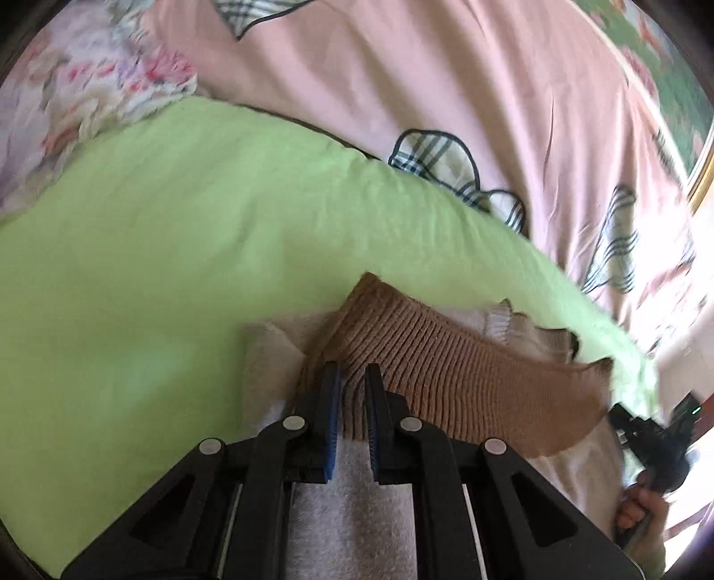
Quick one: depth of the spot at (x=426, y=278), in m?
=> 0.206 metres or so.
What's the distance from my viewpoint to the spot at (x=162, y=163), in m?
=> Its depth is about 0.151 metres.
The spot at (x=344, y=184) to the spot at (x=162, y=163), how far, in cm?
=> The distance is about 15.1 centimetres.
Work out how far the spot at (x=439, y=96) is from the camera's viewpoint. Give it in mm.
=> Close to 201 millimetres.
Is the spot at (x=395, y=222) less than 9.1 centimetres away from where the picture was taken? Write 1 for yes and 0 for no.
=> 0
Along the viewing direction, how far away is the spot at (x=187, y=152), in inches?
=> Roughly 6.4 inches from the viewpoint.
